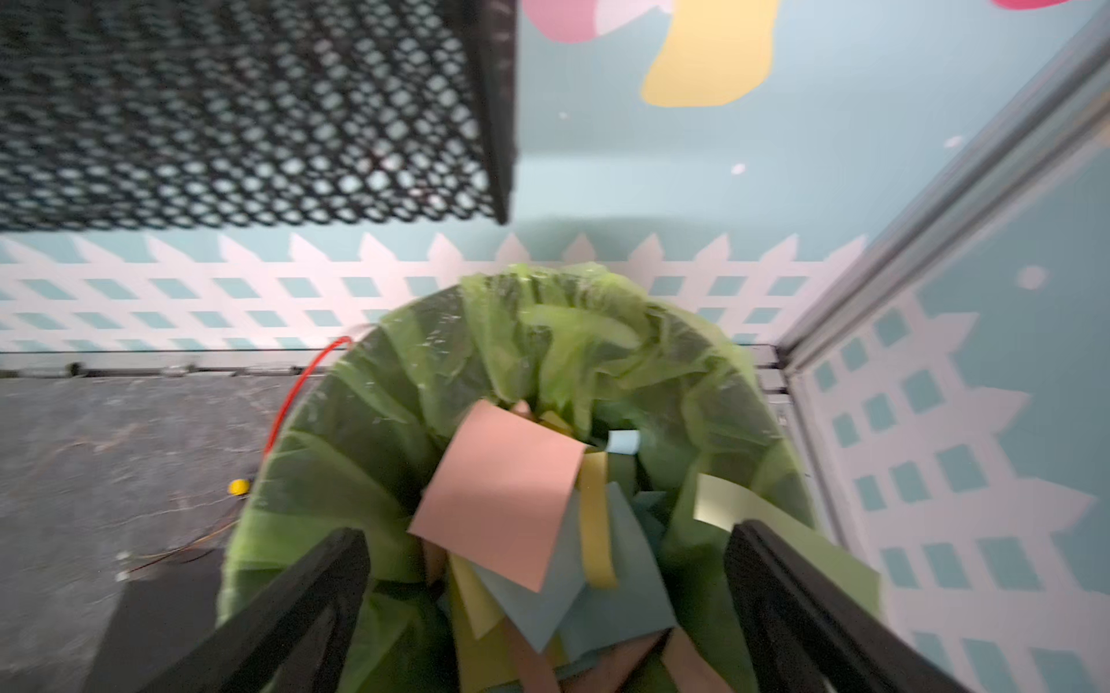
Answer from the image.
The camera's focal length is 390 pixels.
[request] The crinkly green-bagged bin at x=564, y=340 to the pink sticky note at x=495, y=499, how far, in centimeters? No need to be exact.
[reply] about 9 centimeters
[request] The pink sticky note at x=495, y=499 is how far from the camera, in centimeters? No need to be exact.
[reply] about 22 centimeters
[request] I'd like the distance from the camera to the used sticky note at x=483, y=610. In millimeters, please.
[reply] about 210 millimeters
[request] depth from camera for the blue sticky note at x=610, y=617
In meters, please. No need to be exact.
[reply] about 0.23 meters
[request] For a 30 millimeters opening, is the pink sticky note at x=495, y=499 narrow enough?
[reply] no
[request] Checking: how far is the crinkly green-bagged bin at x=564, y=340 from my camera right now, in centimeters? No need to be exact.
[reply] about 21 centimeters
